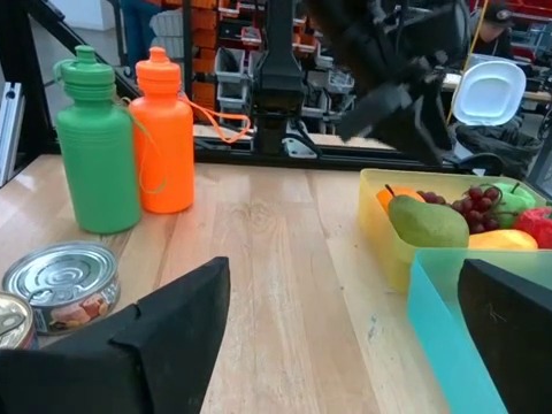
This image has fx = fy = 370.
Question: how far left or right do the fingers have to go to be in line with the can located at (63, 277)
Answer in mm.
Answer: left: 219 mm

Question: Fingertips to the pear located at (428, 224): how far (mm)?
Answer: around 295 mm

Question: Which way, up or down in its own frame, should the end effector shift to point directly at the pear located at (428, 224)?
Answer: down

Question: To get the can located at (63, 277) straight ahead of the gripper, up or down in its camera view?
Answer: down

